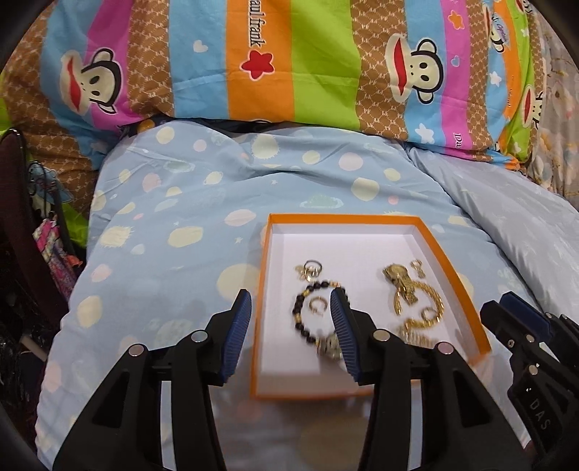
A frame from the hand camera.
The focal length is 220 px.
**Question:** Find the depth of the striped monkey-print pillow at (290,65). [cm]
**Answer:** About 36.1 centimetres.

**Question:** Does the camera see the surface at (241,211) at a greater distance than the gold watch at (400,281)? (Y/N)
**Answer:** Y.

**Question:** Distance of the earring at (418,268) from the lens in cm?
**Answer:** About 23.6 centimetres from the camera.

